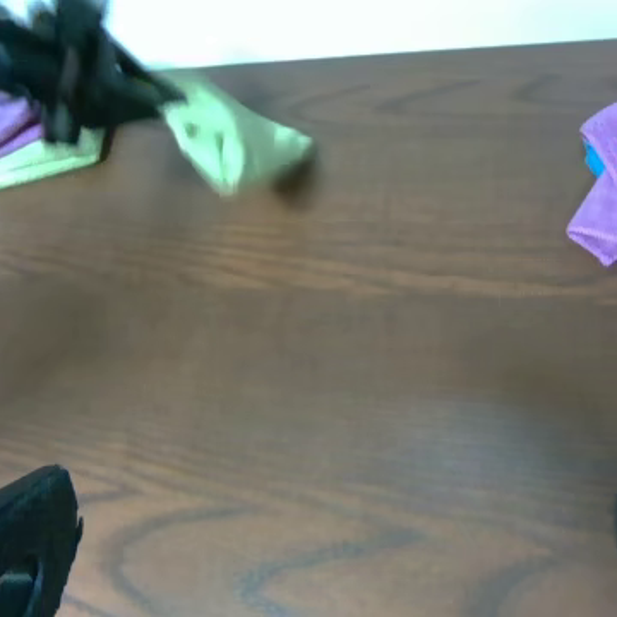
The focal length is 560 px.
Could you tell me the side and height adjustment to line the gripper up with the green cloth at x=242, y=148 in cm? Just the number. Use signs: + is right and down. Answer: (-7.8, -0.3)
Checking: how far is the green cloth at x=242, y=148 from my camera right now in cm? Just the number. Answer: 43.8
